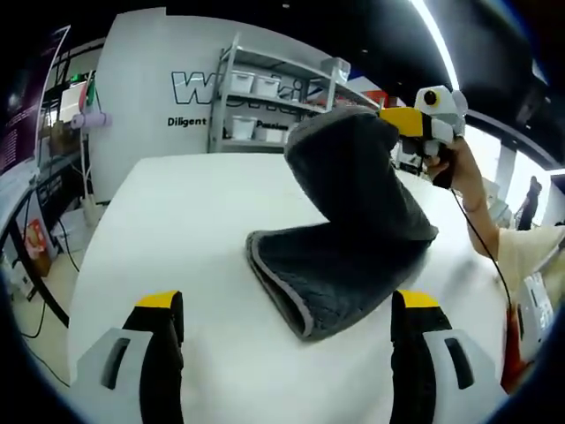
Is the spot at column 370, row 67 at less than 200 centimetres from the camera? nope
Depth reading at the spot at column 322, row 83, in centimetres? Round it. Roughly 261 centimetres.
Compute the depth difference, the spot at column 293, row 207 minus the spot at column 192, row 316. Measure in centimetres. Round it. by 27 centimetres
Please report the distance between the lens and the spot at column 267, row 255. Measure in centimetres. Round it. Around 21 centimetres.
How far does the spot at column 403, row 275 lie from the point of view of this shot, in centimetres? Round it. 22 centimetres or so.
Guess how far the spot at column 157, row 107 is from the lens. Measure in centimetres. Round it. Looks like 166 centimetres.
